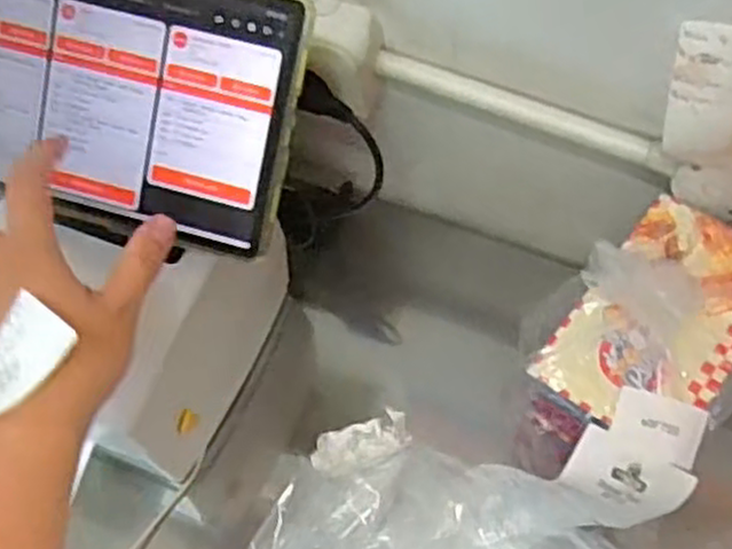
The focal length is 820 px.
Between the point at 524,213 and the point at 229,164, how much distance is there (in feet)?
1.04

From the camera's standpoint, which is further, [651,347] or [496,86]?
[496,86]

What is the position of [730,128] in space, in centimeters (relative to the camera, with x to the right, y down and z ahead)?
(22.6, -8.8, 50.1)

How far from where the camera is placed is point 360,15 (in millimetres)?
622

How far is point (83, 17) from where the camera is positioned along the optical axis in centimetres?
55.9

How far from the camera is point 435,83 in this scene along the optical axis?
2.116ft

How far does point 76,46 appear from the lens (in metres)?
0.56

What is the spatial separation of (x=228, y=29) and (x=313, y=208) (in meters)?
0.28

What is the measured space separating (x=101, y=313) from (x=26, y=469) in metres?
0.09

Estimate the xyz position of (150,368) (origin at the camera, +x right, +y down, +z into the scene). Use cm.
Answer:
(-14.5, 6.6, 57.0)

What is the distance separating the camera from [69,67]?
0.56 metres

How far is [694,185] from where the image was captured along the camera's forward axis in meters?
0.57

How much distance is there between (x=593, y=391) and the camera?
0.52 m

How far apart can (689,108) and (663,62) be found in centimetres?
4.1

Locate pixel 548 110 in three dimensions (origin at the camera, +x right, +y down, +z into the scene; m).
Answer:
(0.137, -0.119, 0.616)

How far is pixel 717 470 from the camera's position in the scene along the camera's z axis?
0.67m

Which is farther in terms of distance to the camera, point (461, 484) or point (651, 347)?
point (461, 484)

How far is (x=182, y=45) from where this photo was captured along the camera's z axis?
54.7cm

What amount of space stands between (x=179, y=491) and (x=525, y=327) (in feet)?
1.03

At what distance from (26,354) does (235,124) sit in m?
0.20
